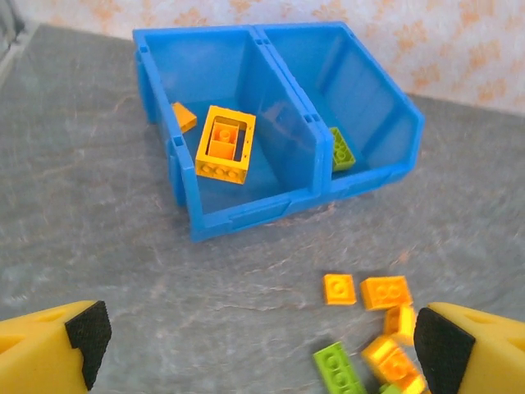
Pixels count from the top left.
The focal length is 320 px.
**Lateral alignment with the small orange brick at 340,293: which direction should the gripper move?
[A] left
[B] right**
B

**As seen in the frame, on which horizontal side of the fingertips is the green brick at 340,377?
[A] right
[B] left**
A

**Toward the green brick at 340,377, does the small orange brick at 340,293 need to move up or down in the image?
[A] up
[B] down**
B

